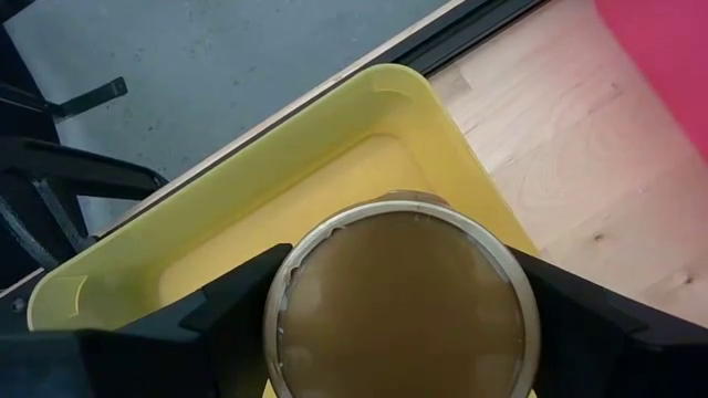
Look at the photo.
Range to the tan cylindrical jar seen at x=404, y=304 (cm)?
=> I'd say 7.1 cm.
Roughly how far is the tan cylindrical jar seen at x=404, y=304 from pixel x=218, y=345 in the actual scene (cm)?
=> Just about 3.5 cm.
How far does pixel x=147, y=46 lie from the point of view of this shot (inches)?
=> Approximately 43.4 in.
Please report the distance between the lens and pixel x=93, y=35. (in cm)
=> 111.6 cm from the camera.
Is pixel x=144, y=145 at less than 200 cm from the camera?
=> Yes.
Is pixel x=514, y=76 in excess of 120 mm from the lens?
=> Yes.
